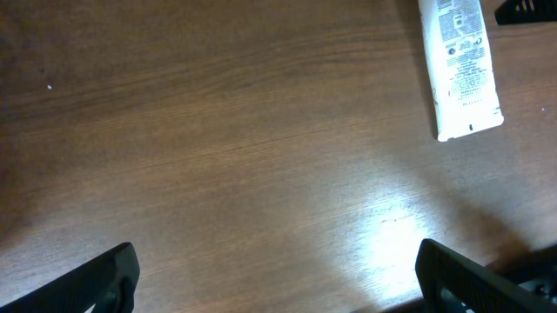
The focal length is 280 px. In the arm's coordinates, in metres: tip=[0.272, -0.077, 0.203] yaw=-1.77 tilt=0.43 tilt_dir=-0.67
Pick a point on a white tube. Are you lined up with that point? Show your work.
White tube: pixel (455, 35)
Spot straight below the gripper: (238, 173)
Offset right in the image ≈ 0.248 m
Offset up in the image ≈ 0.158 m
Image right, in the arm's axes = (cos(yaw), sin(yaw)) = (cos(-1.77), sin(-1.77)) = (-0.198, -0.980)
Image up, in the arm's axes = (-sin(yaw), cos(yaw)) = (0.980, -0.198)
Move = offset right × image right + offset up × image up = 0.248 × (-0.198, -0.980) + 0.158 × (0.980, -0.198) = (0.106, -0.274) m
New position = tip + move = (0.272, -0.077) + (0.106, -0.274) = (0.378, -0.351) m
Length of the move = √(0.106² + (-0.274)²) = 0.294 m
Lined up (within 0.02 m)? 0.294 ≥ 0.02, so no
